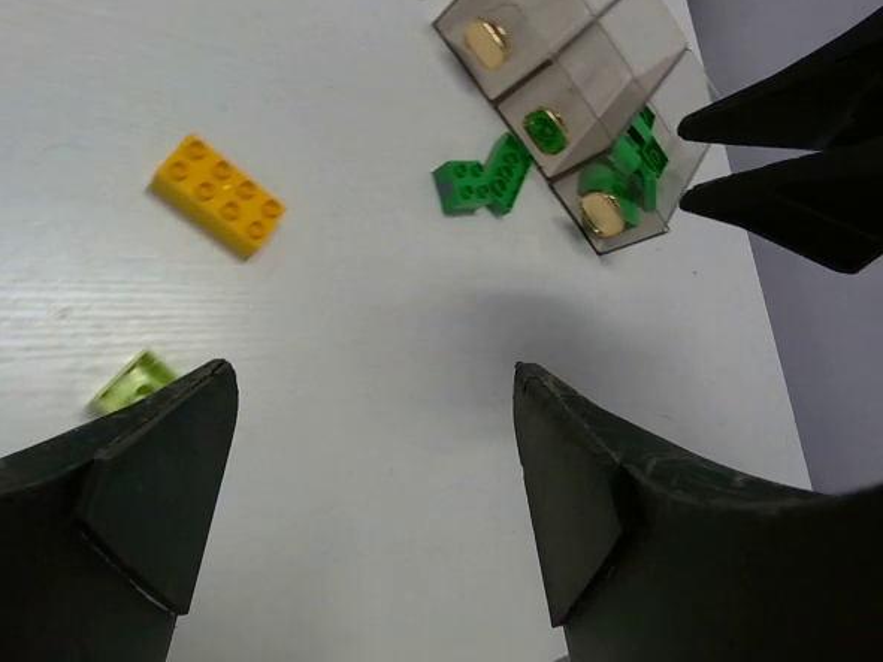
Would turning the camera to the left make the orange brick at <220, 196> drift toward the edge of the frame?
no
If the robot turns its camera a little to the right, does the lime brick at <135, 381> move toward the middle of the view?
no
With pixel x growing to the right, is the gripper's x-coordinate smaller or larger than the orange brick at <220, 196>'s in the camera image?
larger
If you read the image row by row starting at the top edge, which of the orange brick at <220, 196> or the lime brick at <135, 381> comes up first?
the orange brick
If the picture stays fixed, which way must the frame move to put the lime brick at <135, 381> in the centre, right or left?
left
